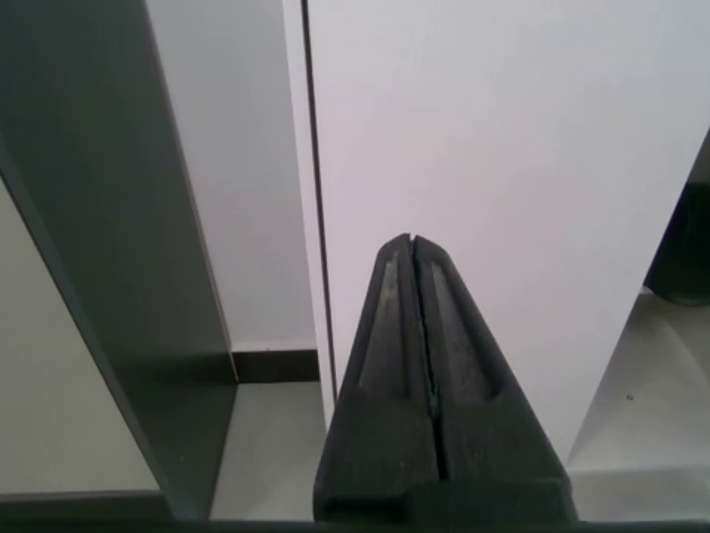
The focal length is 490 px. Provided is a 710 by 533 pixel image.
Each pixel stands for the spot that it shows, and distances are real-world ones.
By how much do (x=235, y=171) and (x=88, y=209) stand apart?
0.22 metres

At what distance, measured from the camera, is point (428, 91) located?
0.26 m

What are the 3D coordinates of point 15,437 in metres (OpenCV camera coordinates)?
(-0.298, 0.150, 0.444)

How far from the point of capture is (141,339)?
0.44m

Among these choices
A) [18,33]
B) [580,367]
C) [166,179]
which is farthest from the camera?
[166,179]

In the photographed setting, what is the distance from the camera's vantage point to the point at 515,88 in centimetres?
25.9

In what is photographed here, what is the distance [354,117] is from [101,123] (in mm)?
227

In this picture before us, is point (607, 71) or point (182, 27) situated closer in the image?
point (607, 71)

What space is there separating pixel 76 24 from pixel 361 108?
23.3 centimetres

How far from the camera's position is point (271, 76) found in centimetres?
50.3

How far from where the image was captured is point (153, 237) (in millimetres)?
471

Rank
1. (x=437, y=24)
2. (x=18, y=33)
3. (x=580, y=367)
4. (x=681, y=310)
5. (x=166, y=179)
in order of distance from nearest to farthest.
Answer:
(x=437, y=24)
(x=18, y=33)
(x=580, y=367)
(x=166, y=179)
(x=681, y=310)

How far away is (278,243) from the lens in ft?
2.07

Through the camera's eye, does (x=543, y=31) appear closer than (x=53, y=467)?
Yes

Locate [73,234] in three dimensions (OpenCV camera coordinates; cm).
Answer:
(-19.2, -2.2, 34.4)

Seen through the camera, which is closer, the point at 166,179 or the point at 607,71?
the point at 607,71

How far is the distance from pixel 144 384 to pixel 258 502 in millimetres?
282

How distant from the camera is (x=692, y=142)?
11.05 inches

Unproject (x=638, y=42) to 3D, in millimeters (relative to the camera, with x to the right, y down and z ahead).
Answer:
(143, -113, 247)

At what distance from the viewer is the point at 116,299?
0.40m

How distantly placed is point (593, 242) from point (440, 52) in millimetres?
165

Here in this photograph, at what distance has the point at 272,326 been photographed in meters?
0.72

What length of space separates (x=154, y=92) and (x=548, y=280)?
1.301 ft
